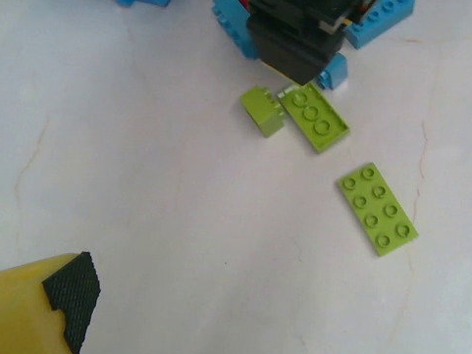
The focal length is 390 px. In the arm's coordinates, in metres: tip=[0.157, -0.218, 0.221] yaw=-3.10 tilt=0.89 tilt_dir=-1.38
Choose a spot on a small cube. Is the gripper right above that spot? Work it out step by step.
Small cube: at (263, 109)
Going straight down, the gripper lands at: (337, 292)
Error right in the picture ≈ -0.047 m
Error up in the picture ≈ 0.135 m
Picture right, in the arm's axes = (cos(yaw), sin(yaw)) = (cos(-3.10), sin(-3.10)) = (-0.999, -0.042)
Picture up, in the arm's axes = (-sin(yaw), cos(yaw)) = (0.042, -0.999)
Move = error right × picture right + error up × picture up = -0.047 × (-0.999, -0.042) + 0.135 × (0.042, -0.999) = (0.053, -0.133) m
New position = tip + move = (0.157, -0.218) + (0.053, -0.133) = (0.210, -0.351) m
Distance to move = √(0.053² + (-0.133)²) = 0.143 m
Lined up (within 0.02 m)? 0.143 ≥ 0.02, so no
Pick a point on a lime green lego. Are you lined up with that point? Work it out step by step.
Lime green lego: at (383, 218)
Going straight down, the gripper lands at: (337, 292)
Error right in the picture ≈ 0.037 m
Error up in the picture ≈ 0.050 m
Picture right, in the arm's axes = (cos(yaw), sin(yaw)) = (cos(-3.10), sin(-3.10)) = (-0.999, -0.042)
Picture up, in the arm's axes = (-sin(yaw), cos(yaw)) = (0.042, -0.999)
Move = error right × picture right + error up × picture up = 0.037 × (-0.999, -0.042) + 0.050 × (0.042, -0.999) = (-0.035, -0.052) m
New position = tip + move = (0.157, -0.218) + (-0.035, -0.052) = (0.122, -0.270) m
Distance to move = √((-0.035)² + (-0.052)²) = 0.063 m
Lined up (within 0.02 m)? 0.063 ≥ 0.02, so no
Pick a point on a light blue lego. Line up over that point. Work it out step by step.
Light blue lego: at (396, 4)
Going straight down, the gripper lands at: (337, 292)
Error right in the picture ≈ 0.070 m
Error up in the picture ≈ 0.231 m
Picture right, in the arm's axes = (cos(yaw), sin(yaw)) = (cos(-3.10), sin(-3.10)) = (-0.999, -0.042)
Picture up, in the arm's axes = (-sin(yaw), cos(yaw)) = (0.042, -0.999)
Move = error right × picture right + error up × picture up = 0.070 × (-0.999, -0.042) + 0.231 × (0.042, -0.999) = (-0.060, -0.234) m
New position = tip + move = (0.157, -0.218) + (-0.060, -0.234) = (0.097, -0.452) m
Distance to move = √((-0.060)² + (-0.234)²) = 0.242 m
Already lined up (within 0.02 m)? 0.242 ≥ 0.02, so no
